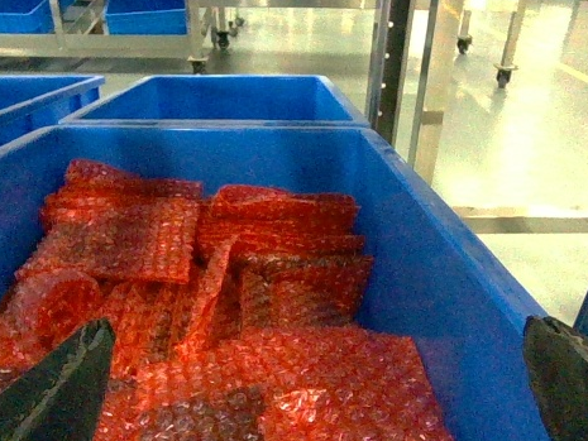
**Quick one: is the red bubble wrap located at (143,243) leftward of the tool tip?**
Yes

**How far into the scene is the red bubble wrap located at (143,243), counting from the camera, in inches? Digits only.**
16.9

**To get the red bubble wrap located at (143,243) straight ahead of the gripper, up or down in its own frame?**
down

